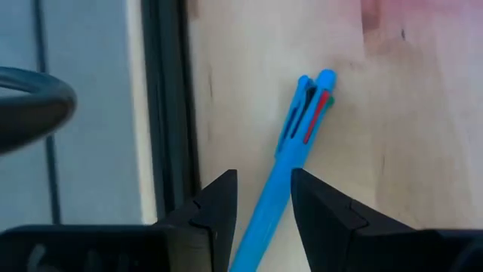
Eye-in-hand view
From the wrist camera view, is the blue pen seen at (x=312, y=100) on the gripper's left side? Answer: no
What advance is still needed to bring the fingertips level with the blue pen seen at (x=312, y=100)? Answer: 21 millimeters
